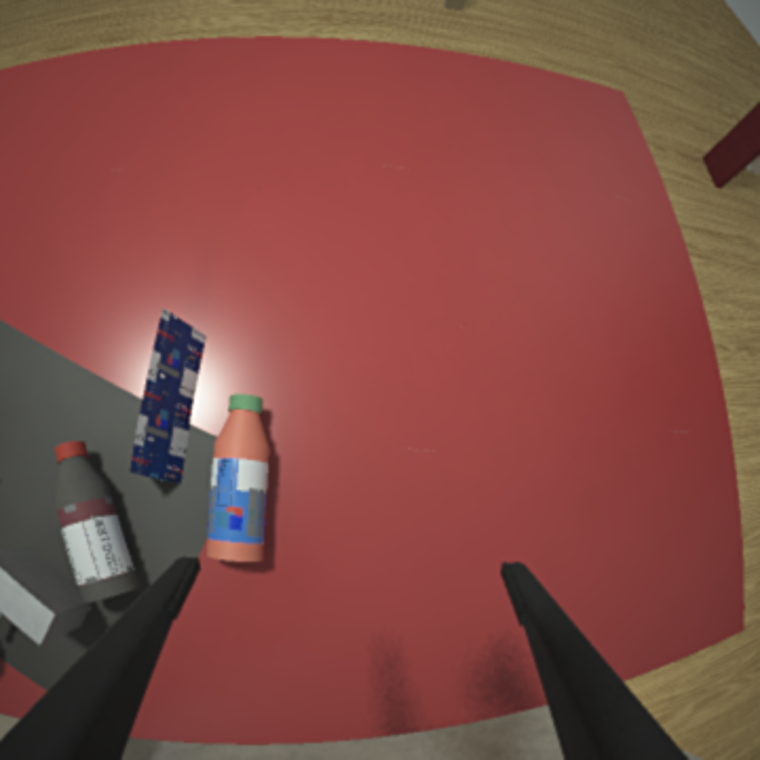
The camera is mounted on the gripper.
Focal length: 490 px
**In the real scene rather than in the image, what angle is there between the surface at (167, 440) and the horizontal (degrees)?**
63 degrees

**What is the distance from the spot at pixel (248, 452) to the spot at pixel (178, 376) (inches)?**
3.9 in

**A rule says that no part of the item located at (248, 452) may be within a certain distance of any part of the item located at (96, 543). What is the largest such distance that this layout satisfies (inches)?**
2.7 in

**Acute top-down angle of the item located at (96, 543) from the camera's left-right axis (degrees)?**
69 degrees

